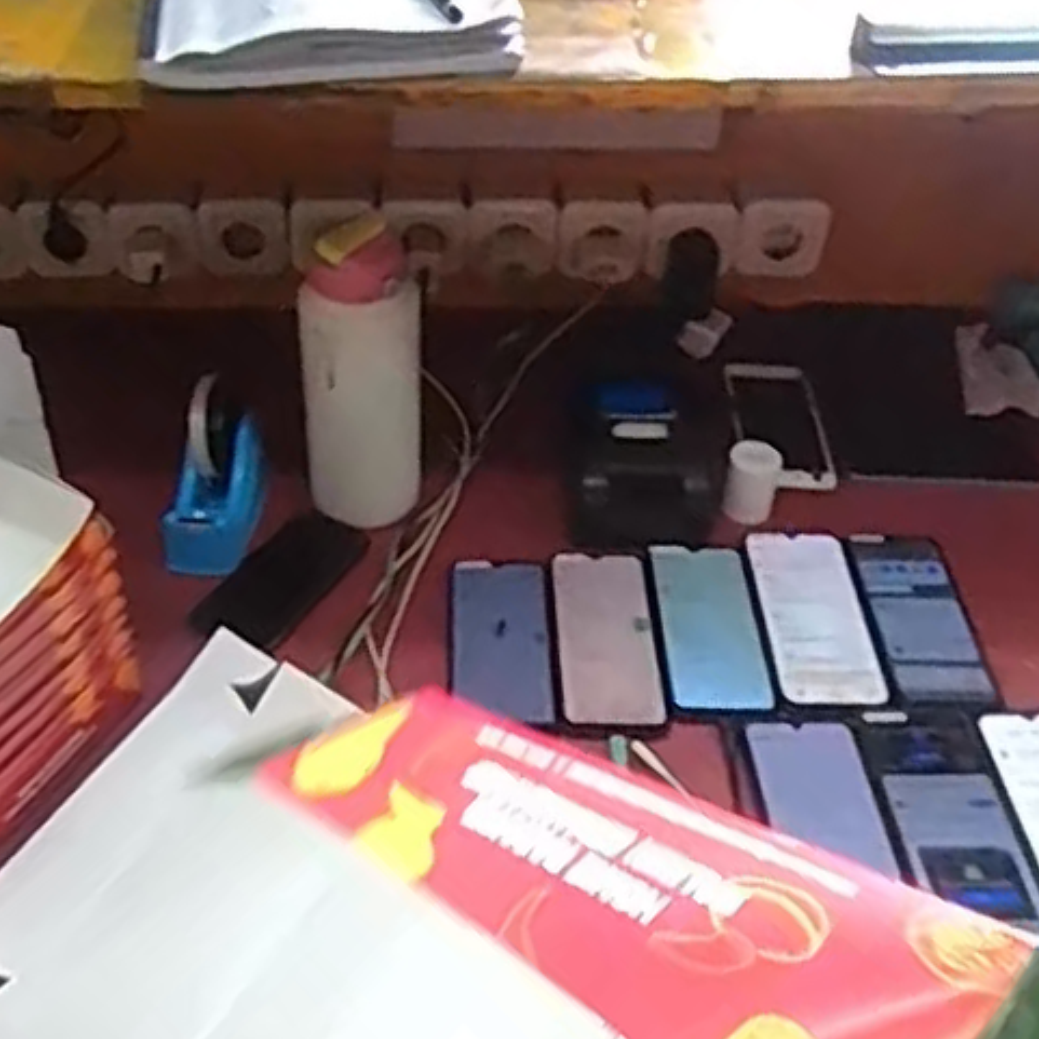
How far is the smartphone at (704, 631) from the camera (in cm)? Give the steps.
Edges: (700, 548), (727, 715)
Real size across the view ≈ 12.3 cm
Size in the image = sqrt((727 - 700)^2 + (715 - 548)^2) = 169 px
Focal length ≈ 1220 px
Depth = focal length * real size / size in the image = 1220 * 12.3 / 169 = 88.8 cm
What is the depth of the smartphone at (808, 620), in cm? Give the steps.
Edges: (795, 533), (838, 706)
Real size across the view ≈ 13.2 cm
Size in the image = sqrt((838 - 795)^2 + (706 - 533)^2) = 178 px
Depth = focal length * real size / size in the image = 1220 * 13.2 / 178 = 90.5 cm
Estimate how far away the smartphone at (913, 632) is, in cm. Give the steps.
Edges: (890, 536), (952, 706)
Real size across the view ≈ 13.3 cm
Size in the image = sqrt((952 - 890)^2 + (706 - 536)^2) = 181 px
Depth = focal length * real size / size in the image = 1220 * 13.3 / 181 = 89.6 cm
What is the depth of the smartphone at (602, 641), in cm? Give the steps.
Edges: (603, 556), (616, 728)
Real size across the view ≈ 12.6 cm
Size in the image = sqrt((616 - 603)^2 + (728 - 556)^2) = 172 px
Depth = focal length * real size / size in the image = 1220 * 12.6 / 172 = 89.4 cm
